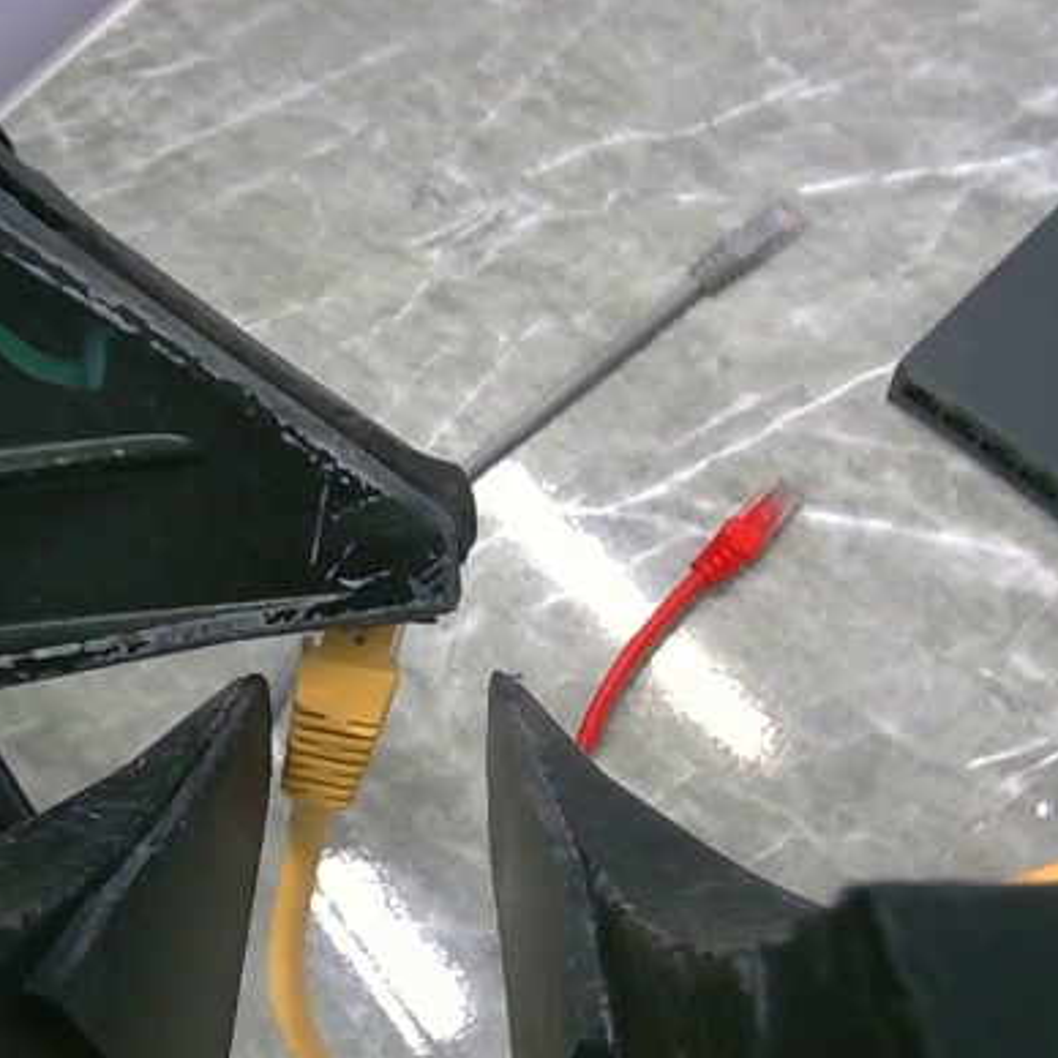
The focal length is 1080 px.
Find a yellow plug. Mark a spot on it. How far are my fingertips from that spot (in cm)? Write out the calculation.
Where the fingertips would meet: at (371, 708), depth ~ 14.9 cm
Yellow plug: at (350, 674), depth ~ 14.0 cm
Ahead = object depth - fingertip depth = 14.0 - 14.9 = -0.9 cm
Right of the fingertips ~ -0.2 cm
Down from the fingertips ~ -0.5 cm
Distance = sqrt(ahead**2 + right**2 + down**2) = sqrt((-0.9)**2 + (-0.2)**2 + (-0.5)**2) = 1.0 cm
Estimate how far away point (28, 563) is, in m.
0.130
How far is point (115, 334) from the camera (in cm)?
12.3
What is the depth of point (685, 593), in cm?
34.9
